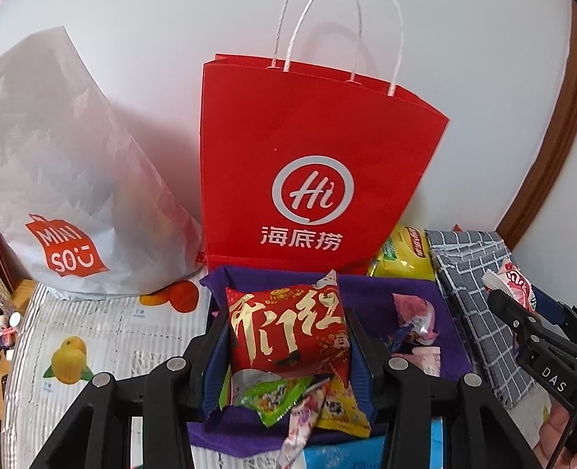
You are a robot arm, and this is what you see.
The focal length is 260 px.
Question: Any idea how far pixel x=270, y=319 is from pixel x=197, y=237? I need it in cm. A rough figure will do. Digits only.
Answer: 28

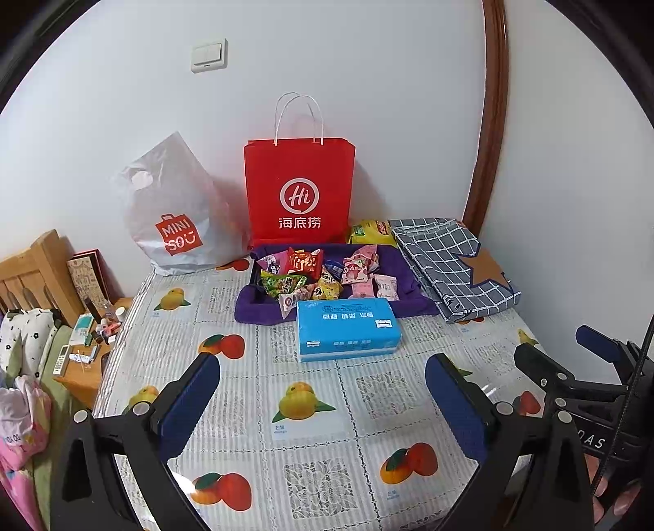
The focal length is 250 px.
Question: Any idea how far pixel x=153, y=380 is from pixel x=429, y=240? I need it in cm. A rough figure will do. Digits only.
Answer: 70

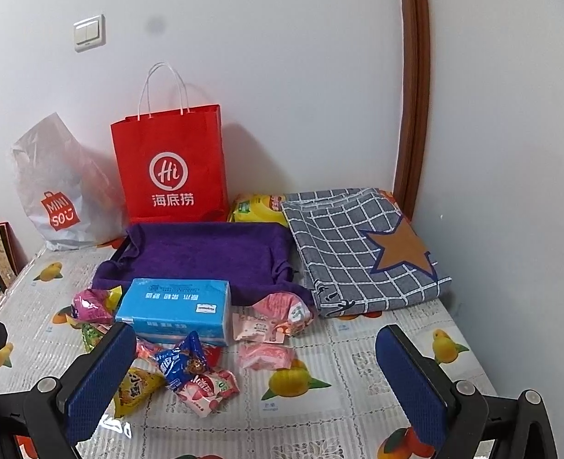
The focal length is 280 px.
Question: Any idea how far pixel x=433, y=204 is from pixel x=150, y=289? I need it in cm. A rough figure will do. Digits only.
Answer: 64

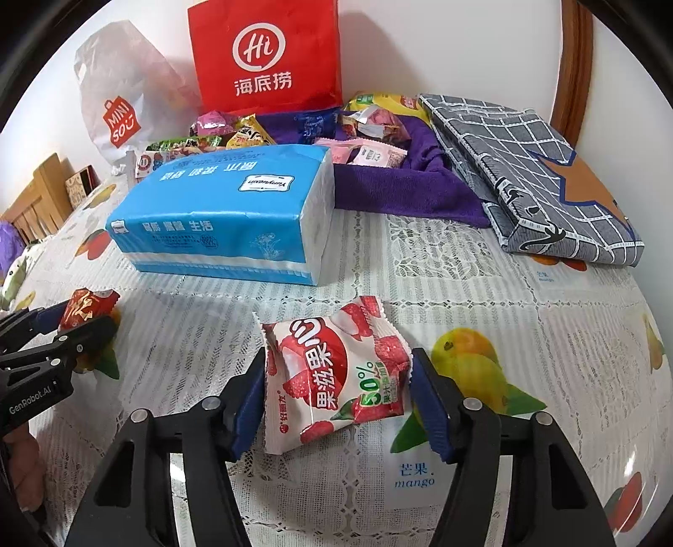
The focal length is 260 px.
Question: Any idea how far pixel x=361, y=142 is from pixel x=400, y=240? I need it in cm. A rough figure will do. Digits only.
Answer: 13

